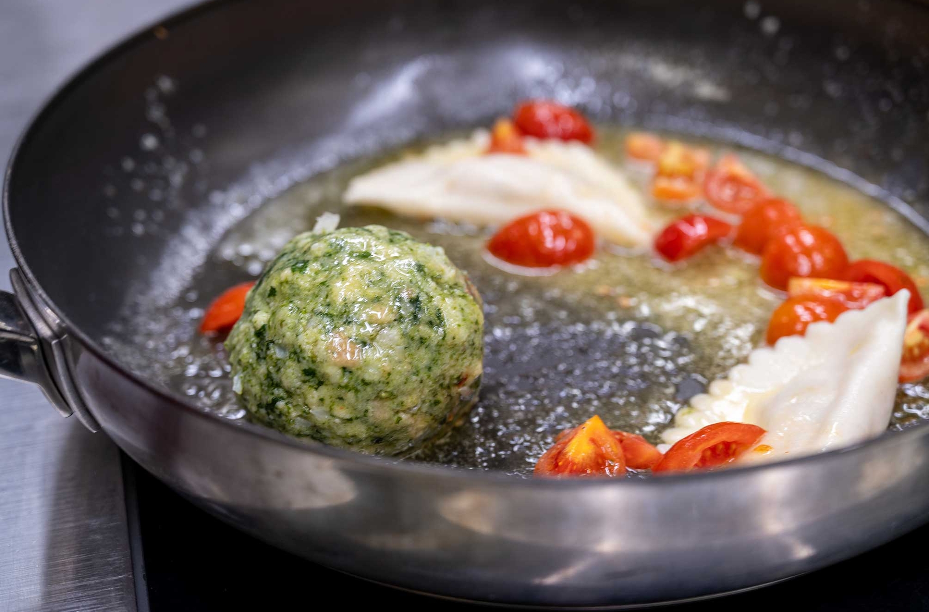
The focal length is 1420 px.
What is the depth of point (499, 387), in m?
0.380
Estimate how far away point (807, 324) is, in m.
0.385
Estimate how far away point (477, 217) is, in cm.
44.9
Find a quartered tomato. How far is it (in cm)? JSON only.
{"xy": [711, 447], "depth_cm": 33.2}
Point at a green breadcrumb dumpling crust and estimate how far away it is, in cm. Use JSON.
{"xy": [360, 341], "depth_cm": 31.6}
